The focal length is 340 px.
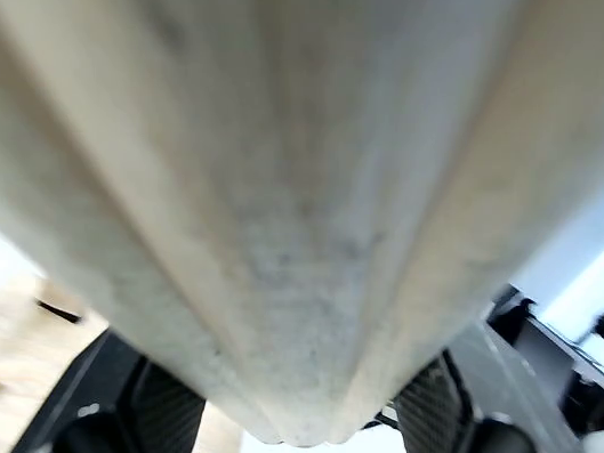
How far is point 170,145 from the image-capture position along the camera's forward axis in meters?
0.037

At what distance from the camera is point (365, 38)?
3.1 centimetres

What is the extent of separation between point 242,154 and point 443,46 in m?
0.022

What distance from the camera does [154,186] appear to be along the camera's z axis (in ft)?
0.132

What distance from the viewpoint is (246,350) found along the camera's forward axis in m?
0.059

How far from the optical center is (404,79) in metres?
0.034

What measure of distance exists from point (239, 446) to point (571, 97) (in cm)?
37.0

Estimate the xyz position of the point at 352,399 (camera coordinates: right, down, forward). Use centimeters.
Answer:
(1.0, 3.5, 6.9)

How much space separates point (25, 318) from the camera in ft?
0.999

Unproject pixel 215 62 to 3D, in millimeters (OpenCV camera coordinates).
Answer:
(-8, -15, 33)

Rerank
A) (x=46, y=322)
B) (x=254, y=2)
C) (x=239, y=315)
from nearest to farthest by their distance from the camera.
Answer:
(x=254, y=2), (x=239, y=315), (x=46, y=322)

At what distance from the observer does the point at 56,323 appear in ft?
1.048

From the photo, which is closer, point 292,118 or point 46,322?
point 292,118

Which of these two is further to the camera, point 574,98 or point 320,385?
point 320,385

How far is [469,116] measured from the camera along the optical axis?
3.6 centimetres

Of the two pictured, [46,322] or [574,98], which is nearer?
[574,98]

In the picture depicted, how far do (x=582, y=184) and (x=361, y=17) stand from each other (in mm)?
31

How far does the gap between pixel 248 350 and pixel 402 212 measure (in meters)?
0.036

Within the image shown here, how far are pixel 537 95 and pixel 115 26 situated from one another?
4.0 cm

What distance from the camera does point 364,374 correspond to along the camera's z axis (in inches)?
2.47

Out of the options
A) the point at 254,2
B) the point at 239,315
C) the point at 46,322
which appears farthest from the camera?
the point at 46,322

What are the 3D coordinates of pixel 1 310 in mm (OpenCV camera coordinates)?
(-256, 73, 297)
